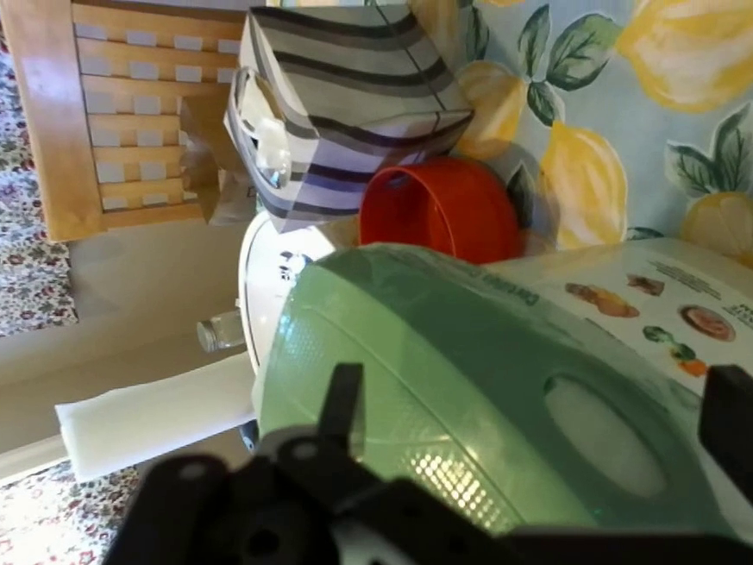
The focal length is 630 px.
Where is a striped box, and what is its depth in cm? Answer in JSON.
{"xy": [363, 95], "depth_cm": 40.5}
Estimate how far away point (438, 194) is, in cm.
40.4
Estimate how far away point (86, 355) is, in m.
2.035
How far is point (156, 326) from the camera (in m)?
2.134
